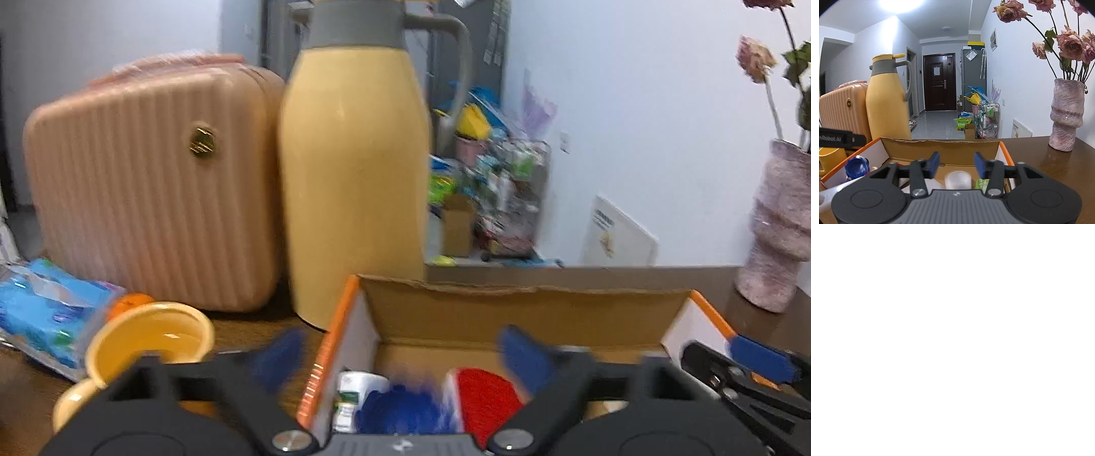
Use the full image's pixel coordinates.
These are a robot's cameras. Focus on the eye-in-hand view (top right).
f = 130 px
| camera range to the pink vase at column 1065, row 117 | 294 millimetres |
| sensor-to-blue toy at column 856, row 168 distance | 195 millimetres |
| farther item, the surface at column 930, row 53 vs the green packet at column 981, row 184 | The surface at column 930, row 53 |
